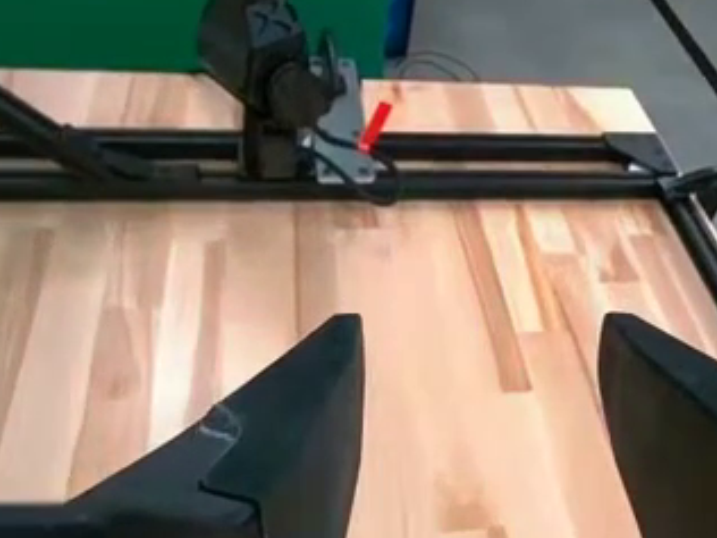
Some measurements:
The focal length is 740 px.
please estimate depth for point (577, 325)
A: 123.7 centimetres
B: 57.9 centimetres
C: 564.8 centimetres
D: 264.3 centimetres

B

How far from the camera would you say point (225, 371) is?
A: 101.0 centimetres
B: 53.0 centimetres

B

Work out how far point (665, 536) is from the camera's viewpoint.
A: 14.9 centimetres
B: 8.5 centimetres

B

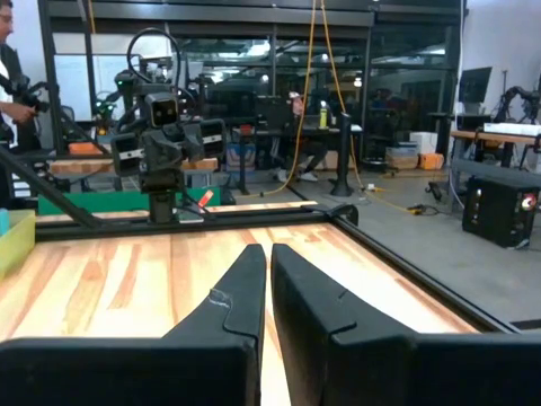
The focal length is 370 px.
please estimate depth for point (219, 259)
A: 63.0 centimetres
B: 110.5 centimetres

A

How far from the camera would you say point (537, 96) is?
A: 242.7 centimetres
B: 556.0 centimetres
C: 367.4 centimetres

C

Work out how far point (150, 218) is from the camera's viewpoint.
A: 164.3 centimetres
B: 75.7 centimetres

B

